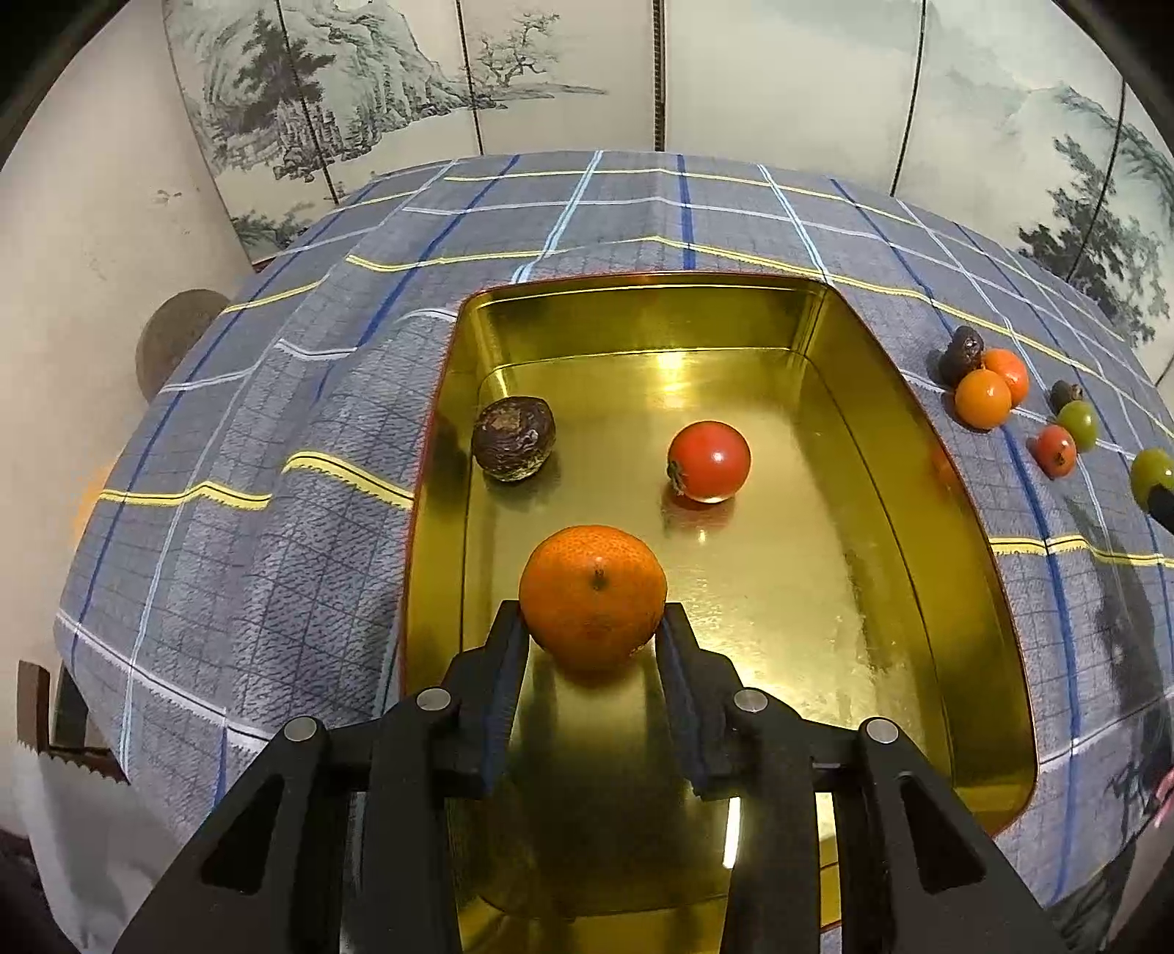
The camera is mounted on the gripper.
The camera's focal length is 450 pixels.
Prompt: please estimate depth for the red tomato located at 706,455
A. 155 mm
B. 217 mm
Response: A. 155 mm

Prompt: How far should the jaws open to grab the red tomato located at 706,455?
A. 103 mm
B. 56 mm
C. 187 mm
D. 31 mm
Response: D. 31 mm

